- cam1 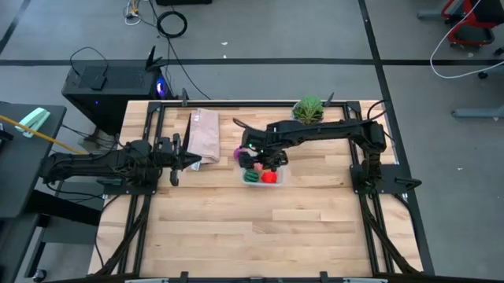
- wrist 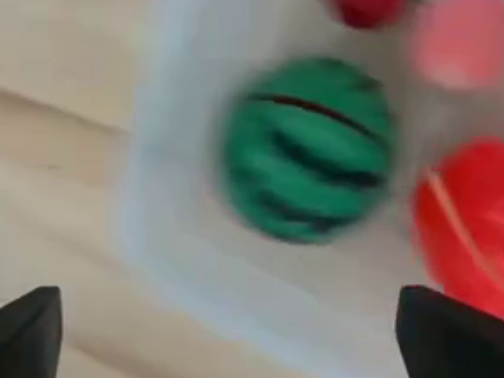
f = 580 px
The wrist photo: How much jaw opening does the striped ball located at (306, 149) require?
Approximately 0.05 m.
